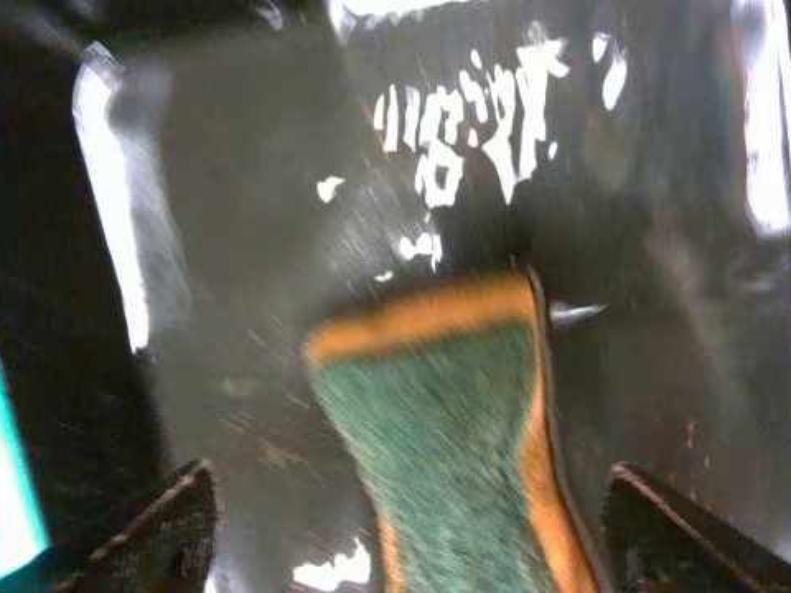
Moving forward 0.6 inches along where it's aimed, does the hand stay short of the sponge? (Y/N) Y.
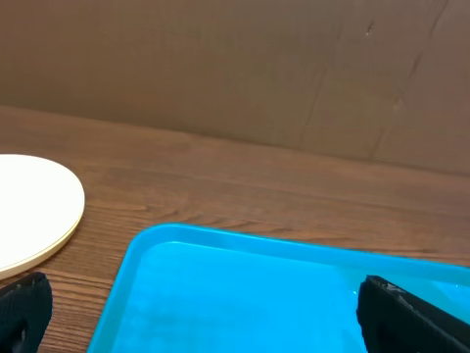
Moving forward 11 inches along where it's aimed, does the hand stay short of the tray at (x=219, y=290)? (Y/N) N.
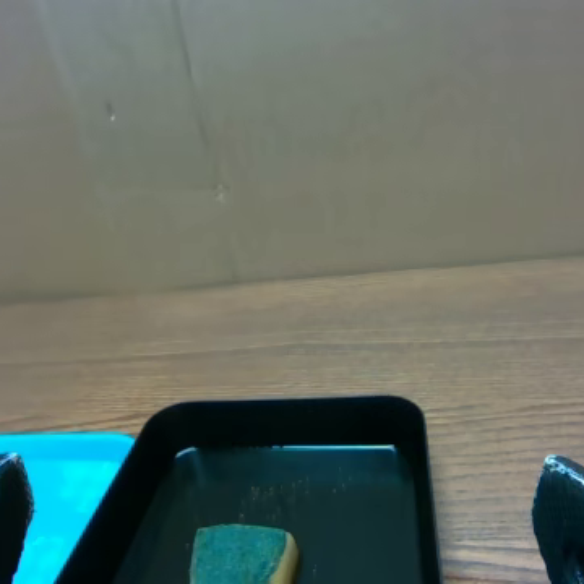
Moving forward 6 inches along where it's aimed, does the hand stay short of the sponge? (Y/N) N.
